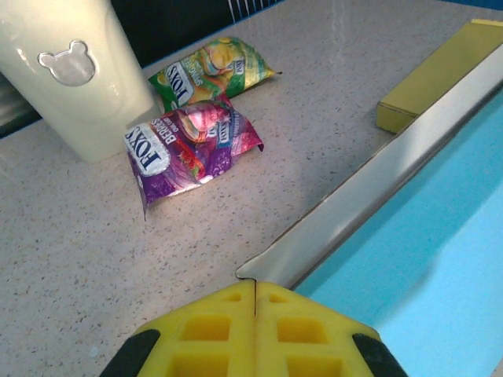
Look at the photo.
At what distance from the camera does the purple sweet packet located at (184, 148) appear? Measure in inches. 12.4 in.
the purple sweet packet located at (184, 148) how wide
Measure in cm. 12.9 cm.
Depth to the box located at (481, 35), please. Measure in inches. 13.7 in.
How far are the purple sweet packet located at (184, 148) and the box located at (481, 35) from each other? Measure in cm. 36.1 cm.
